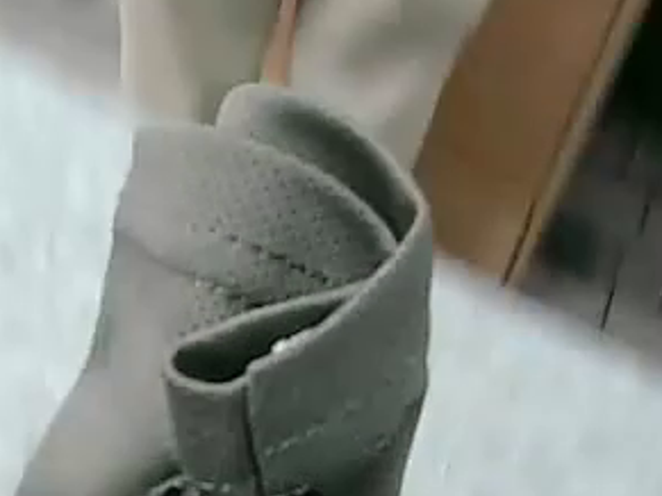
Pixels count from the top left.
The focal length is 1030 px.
nearest pick (the dark olive shirt near <255, 340>, the surface at <644, 346>) ... The dark olive shirt near <255, 340>.
the surface at <510, 433> distance from viewpoint ... 48.7 cm.
the surface at <435, 412> distance to camera ... 48.9 cm.
the surface at <96, 108> depth from viewpoint ... 60.9 cm.
sensor-to-surface at <494, 53> distance ... 115.5 cm.
3D dist the surface at <96, 108> to the dark olive shirt near <255, 340> ... 50.8 cm.
the surface at <647, 135> distance to camera ... 151.8 cm.
